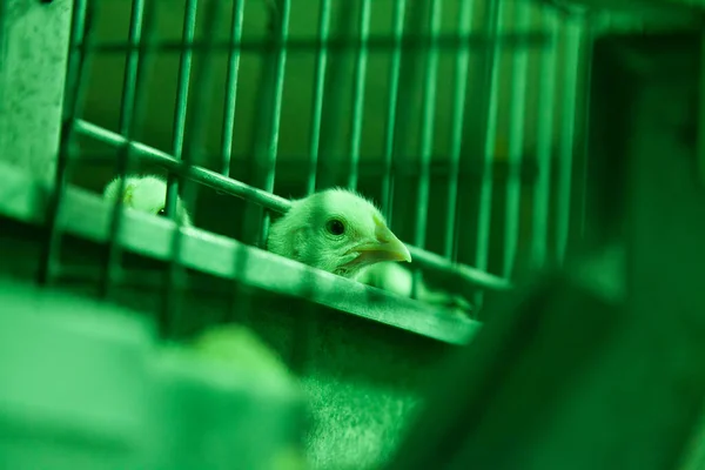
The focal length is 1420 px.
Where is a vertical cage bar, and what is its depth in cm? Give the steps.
Pixel: (545, 142)
Opposite edges: (538, 267), (550, 11)
Size in the image = √((550 - 538)² + (267 - 11)²) = 256 px
True size ≈ 22.0 cm
Distance from the camera = focal length × true size / size in the image = 1420 × 22.0 / 256 = 122.0 cm
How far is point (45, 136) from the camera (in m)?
0.865
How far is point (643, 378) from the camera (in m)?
0.650
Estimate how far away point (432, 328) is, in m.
1.028
